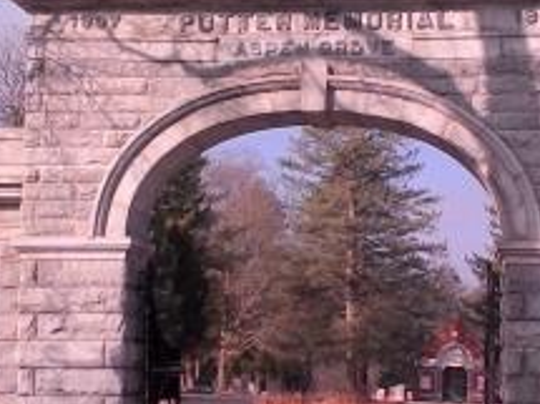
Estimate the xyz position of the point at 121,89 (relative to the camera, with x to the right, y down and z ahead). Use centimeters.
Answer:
(-178, -136, 1778)

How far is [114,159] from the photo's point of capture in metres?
17.6

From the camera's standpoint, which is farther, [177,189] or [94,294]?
[177,189]

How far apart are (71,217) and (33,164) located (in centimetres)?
81

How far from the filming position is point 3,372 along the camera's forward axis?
17984 millimetres

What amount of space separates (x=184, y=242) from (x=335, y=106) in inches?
1334

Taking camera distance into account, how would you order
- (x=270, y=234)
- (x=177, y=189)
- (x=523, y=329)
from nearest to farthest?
(x=523, y=329), (x=177, y=189), (x=270, y=234)

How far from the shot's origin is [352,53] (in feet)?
57.3

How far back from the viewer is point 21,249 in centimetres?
1759

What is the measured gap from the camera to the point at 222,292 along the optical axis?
203 feet

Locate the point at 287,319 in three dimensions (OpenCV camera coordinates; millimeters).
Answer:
(673, 4546, 57398)

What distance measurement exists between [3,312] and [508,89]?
6.60m

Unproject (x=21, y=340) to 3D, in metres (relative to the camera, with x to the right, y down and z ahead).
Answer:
(-2.93, 1.62, 17.49)

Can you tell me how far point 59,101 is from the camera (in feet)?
58.5

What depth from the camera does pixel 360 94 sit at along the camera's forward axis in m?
17.4

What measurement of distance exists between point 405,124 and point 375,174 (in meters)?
43.0

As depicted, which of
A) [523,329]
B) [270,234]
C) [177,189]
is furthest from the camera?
[270,234]

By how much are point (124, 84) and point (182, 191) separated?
33.8 meters

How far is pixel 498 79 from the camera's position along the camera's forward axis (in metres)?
17.2

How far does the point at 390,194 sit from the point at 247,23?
42821 mm

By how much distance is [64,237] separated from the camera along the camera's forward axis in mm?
17511

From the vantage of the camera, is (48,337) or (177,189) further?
(177,189)

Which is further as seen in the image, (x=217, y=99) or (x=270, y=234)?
(x=270, y=234)
